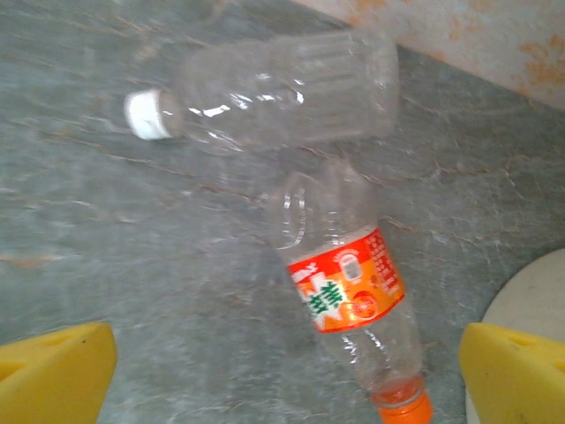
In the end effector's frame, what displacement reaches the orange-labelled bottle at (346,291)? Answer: right by 3.0 centimeters, down by 4.2 centimeters and forward by 7.1 centimeters
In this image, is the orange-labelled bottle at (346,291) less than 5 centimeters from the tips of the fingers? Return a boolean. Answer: false
